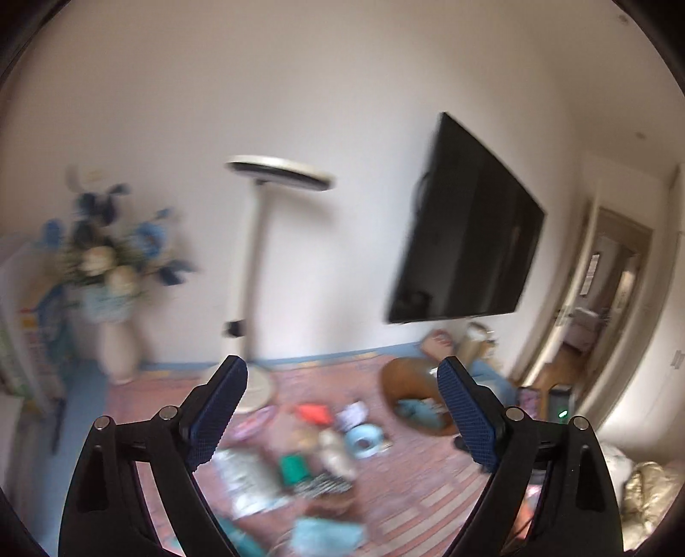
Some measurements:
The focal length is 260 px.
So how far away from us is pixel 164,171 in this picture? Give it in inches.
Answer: Approx. 14.2 in.
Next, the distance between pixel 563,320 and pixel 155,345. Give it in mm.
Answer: Approx. 2212 mm.
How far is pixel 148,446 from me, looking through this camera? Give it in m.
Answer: Approx. 0.049 m.
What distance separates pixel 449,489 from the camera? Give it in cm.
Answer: Approx. 35.5 cm.
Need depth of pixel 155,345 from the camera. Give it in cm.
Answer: Approx. 47.4 cm.
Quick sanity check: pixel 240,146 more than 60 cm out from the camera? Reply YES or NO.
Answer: NO.
